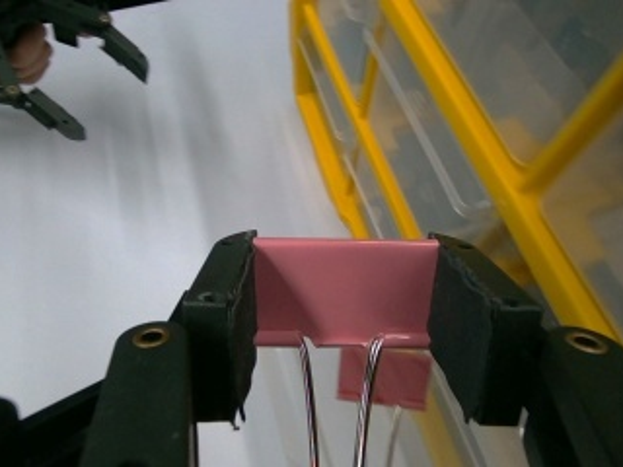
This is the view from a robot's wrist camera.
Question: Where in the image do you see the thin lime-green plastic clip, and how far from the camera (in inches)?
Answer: No thin lime-green plastic clip visible.

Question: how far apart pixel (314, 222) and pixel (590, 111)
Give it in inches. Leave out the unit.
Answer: 11.0

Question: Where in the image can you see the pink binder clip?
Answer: (339, 290)

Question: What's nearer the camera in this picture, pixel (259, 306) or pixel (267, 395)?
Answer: pixel (259, 306)

